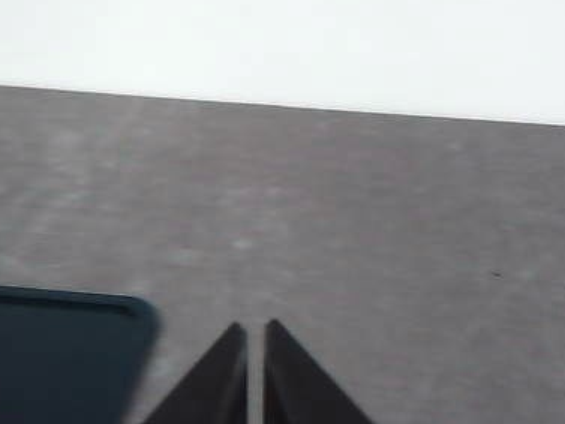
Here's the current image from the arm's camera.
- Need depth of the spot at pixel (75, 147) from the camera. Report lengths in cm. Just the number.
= 62.5
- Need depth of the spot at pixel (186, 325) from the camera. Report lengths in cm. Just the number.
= 42.6
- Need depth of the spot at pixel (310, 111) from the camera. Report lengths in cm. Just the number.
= 72.9
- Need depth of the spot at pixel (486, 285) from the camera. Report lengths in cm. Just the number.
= 48.2
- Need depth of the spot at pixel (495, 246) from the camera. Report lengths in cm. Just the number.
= 52.5
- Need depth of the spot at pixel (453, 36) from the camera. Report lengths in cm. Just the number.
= 68.2
